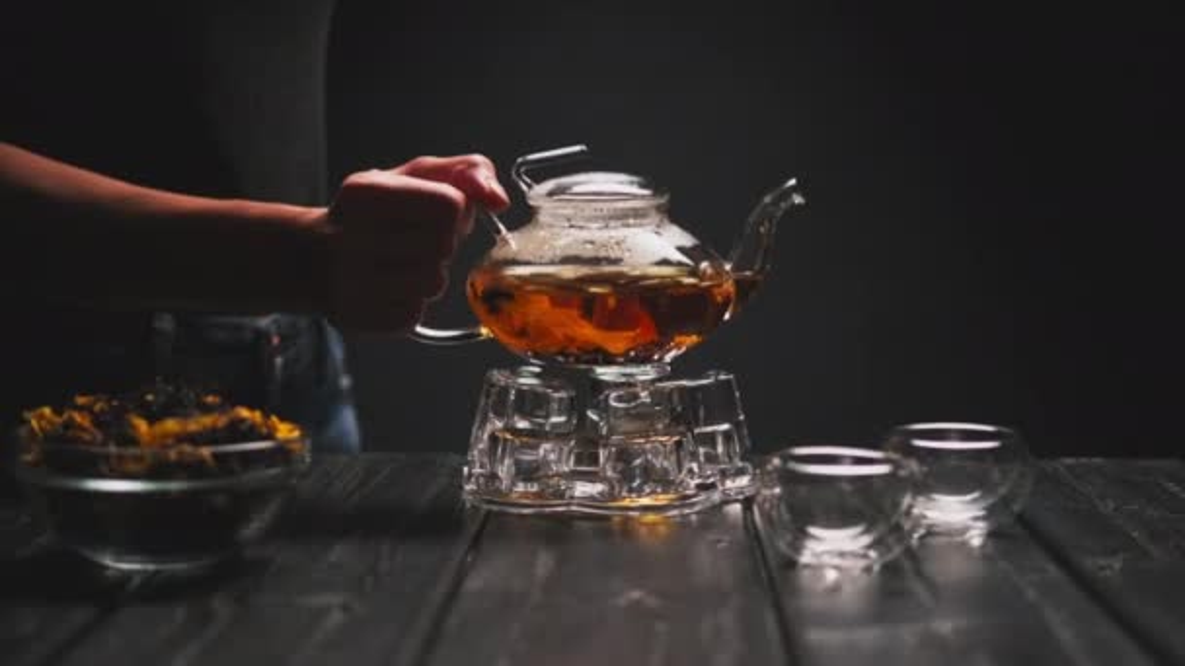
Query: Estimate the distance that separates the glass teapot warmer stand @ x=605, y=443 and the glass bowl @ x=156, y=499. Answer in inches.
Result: 9.9 in.
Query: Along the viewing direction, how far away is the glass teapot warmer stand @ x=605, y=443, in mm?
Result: 1322 mm.
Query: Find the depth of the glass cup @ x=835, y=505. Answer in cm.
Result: 118.7 cm.
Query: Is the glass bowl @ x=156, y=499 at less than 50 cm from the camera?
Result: No.
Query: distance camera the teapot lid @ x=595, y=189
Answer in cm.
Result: 134.6 cm.
